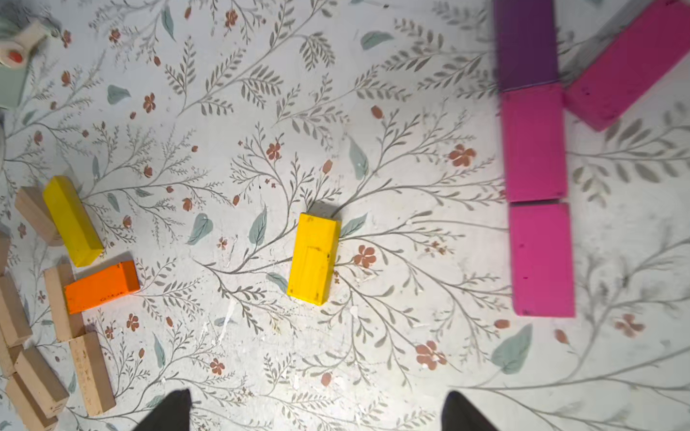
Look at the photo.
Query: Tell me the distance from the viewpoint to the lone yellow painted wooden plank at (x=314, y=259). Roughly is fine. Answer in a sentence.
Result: The distance from the camera to the lone yellow painted wooden plank at (x=314, y=259) is 0.24 m.
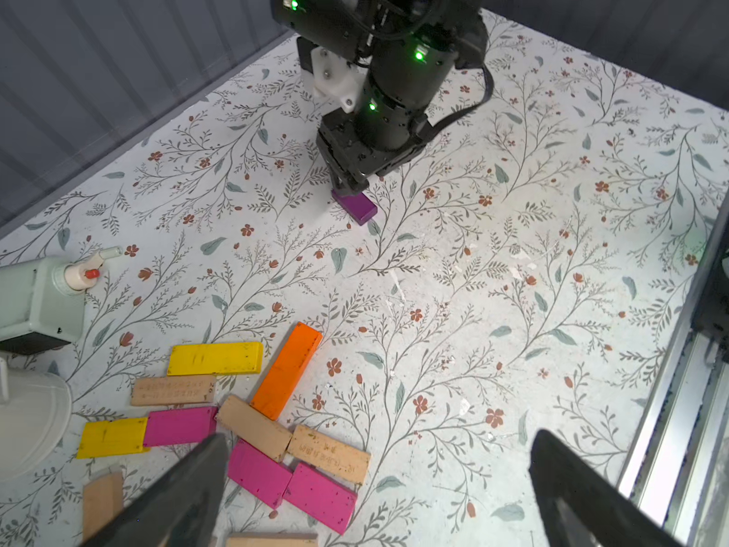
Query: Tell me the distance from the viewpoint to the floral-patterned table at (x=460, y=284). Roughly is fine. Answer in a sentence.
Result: The distance from the camera to the floral-patterned table at (x=460, y=284) is 0.36 m.
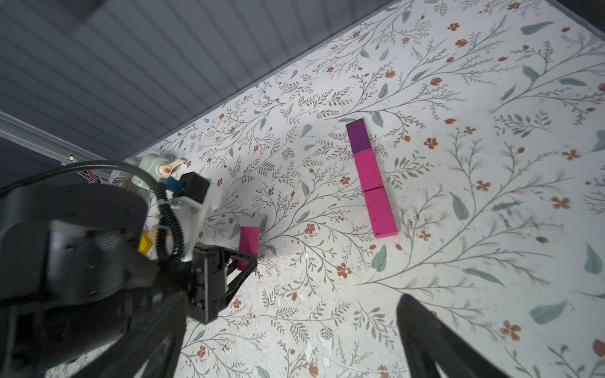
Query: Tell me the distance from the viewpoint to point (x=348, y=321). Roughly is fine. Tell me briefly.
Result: The distance from the camera to point (x=348, y=321) is 0.27 m.
